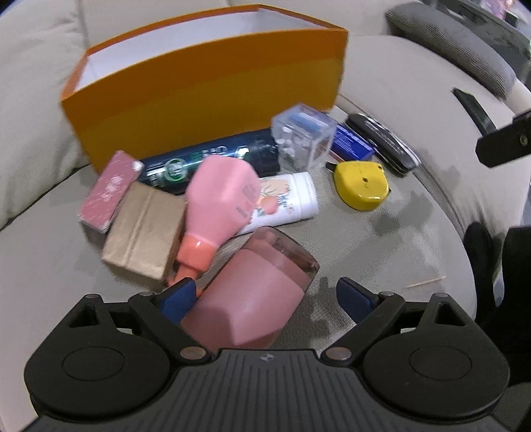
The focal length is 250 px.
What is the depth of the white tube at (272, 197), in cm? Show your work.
Actual span ≈ 4.2 cm
Endpoints: (268, 177), (279, 225)
Span in pixels = √((279 − 268)² + (225 − 177)²) = 49 px
Distance = focal length × actual span ÷ span in pixels = 250 × 4.2 ÷ 49 = 21.4 cm
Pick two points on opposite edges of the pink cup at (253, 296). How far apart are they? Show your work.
Actual span ≈ 5.4 cm
Endpoints: (219, 271), (287, 321)
Span in pixels = √((287 − 219)² + (321 − 271)²) = 84 px
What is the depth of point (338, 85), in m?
0.261
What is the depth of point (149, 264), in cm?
14.7
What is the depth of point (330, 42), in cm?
20.5
